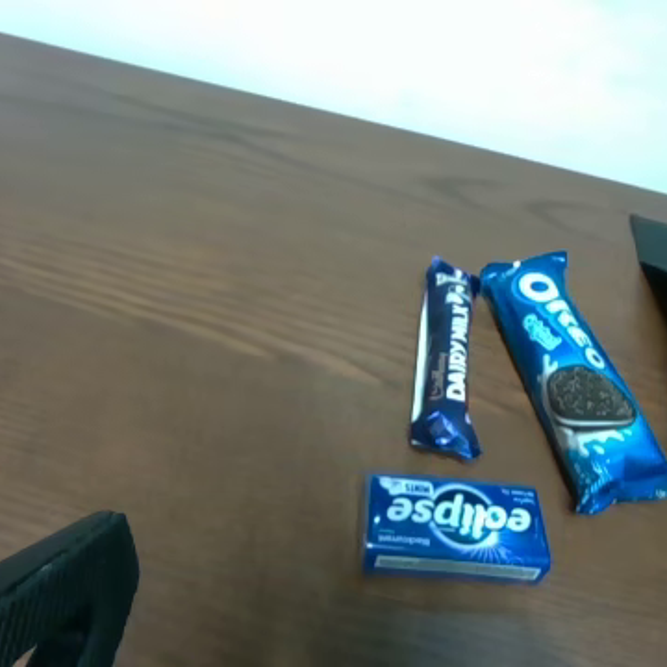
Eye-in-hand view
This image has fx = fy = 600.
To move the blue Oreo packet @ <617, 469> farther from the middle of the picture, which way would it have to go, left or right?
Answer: right
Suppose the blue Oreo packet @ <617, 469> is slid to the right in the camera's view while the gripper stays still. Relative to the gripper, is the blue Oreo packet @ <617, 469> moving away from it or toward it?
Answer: away from it
